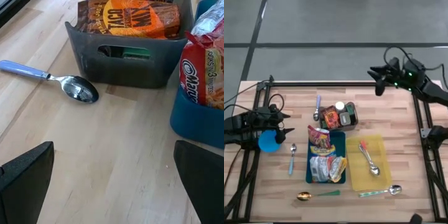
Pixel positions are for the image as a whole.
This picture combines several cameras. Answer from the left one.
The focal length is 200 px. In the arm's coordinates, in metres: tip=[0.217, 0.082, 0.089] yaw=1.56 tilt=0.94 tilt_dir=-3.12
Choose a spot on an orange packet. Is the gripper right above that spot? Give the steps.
Orange packet: pixel (135, 15)
Spot straight below the gripper: (112, 193)
Gap right in the image ≈ 0.035 m
Gap up in the image ≈ 0.193 m
Image right, in the arm's axes = (cos(yaw), sin(yaw)) = (cos(1.56), sin(1.56)) = (0.011, 1.000)
Image up, in the arm's axes = (-sin(yaw), cos(yaw)) = (-1.000, 0.011)
Move = gap right * image right + gap up * image up = 0.035 * (0.011, 1.000) + 0.193 * (-1.000, 0.011) = (-0.193, 0.037) m
Goal = tip + move = (0.217, 0.082) + (-0.193, 0.037) = (0.024, 0.119) m
Distance to move = sqrt((-0.193)^2 + 0.037^2) = 0.197 m
Lined up (within 0.02 m)? 0.197 >= 0.02, so no
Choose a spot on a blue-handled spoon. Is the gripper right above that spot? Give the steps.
Blue-handled spoon: pixel (51, 78)
Spot straight below the gripper: (112, 193)
Gap right in the image ≈ -0.076 m
Gap up in the image ≈ 0.144 m
Image right, in the arm's axes = (cos(yaw), sin(yaw)) = (cos(1.56), sin(1.56)) = (0.011, 1.000)
Image up, in the arm's axes = (-sin(yaw), cos(yaw)) = (-1.000, 0.011)
Move = gap right * image right + gap up * image up = -0.076 * (0.011, 1.000) + 0.144 * (-1.000, 0.011) = (-0.145, -0.074) m
Goal = tip + move = (0.217, 0.082) + (-0.145, -0.074) = (0.072, 0.008) m
Distance to move = sqrt((-0.145)^2 + (-0.074)^2) = 0.163 m
Lined up (within 0.02 m)? 0.163 >= 0.02, so no
